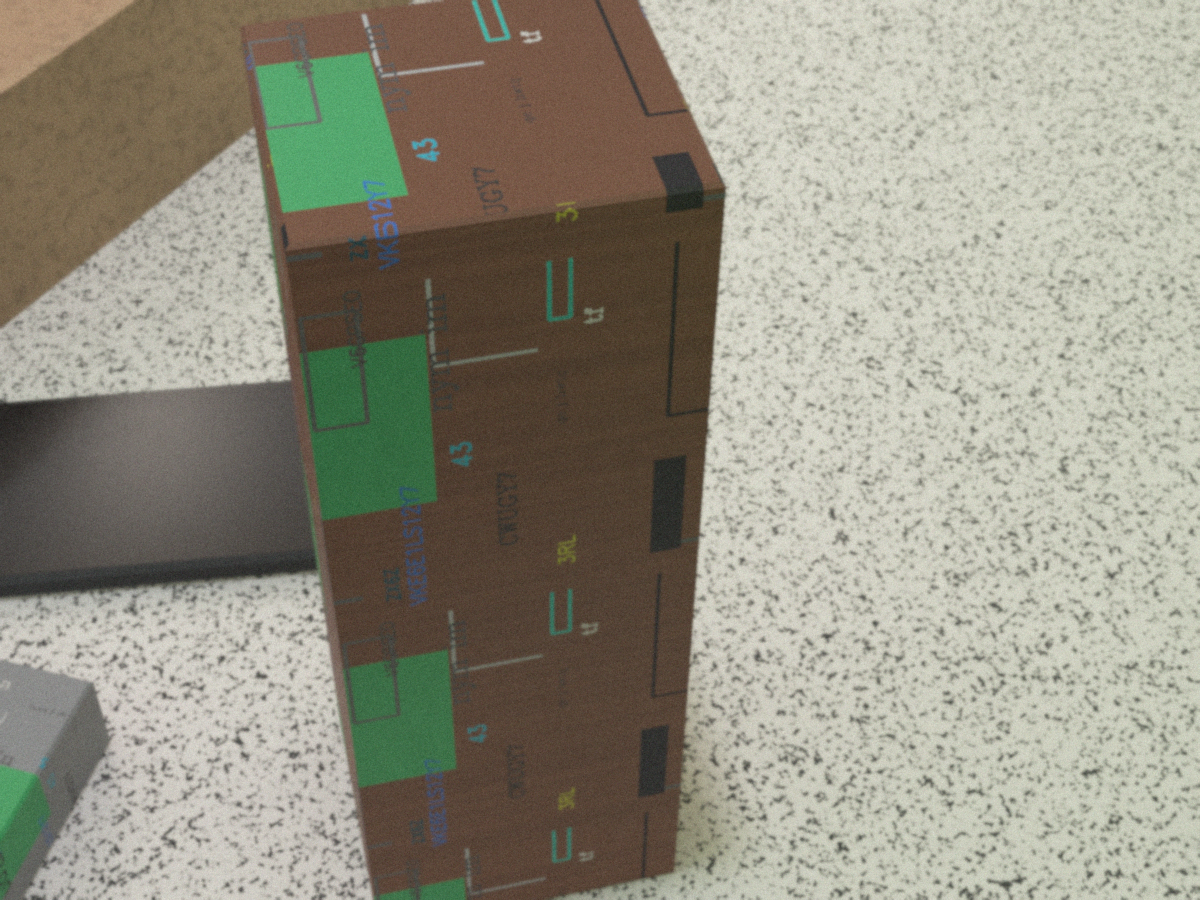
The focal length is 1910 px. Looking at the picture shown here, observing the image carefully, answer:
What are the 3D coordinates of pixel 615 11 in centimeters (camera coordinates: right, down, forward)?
(0.3, -7.9, 34.5)

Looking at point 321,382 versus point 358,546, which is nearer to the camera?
point 321,382

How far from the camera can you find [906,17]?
721 millimetres

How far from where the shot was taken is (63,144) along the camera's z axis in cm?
58.6

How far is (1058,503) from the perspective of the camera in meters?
0.549

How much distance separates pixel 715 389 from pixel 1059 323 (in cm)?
11.4

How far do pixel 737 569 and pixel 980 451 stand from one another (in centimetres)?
8.7

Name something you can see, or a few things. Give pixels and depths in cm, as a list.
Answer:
- box [497, 422]: 33.7 cm

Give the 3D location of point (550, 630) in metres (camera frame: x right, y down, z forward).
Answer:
(-0.010, 0.036, 0.383)

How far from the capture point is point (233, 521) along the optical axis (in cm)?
52.9

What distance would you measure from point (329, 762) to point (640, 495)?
16.1 cm

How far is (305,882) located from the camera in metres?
0.459

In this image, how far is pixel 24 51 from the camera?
27.30 inches

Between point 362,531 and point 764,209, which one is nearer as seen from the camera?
point 362,531

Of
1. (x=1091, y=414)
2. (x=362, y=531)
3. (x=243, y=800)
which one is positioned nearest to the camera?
(x=362, y=531)

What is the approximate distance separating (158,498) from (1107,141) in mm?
352

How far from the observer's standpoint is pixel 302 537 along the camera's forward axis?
52.5 centimetres

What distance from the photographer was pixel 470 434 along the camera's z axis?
338 mm
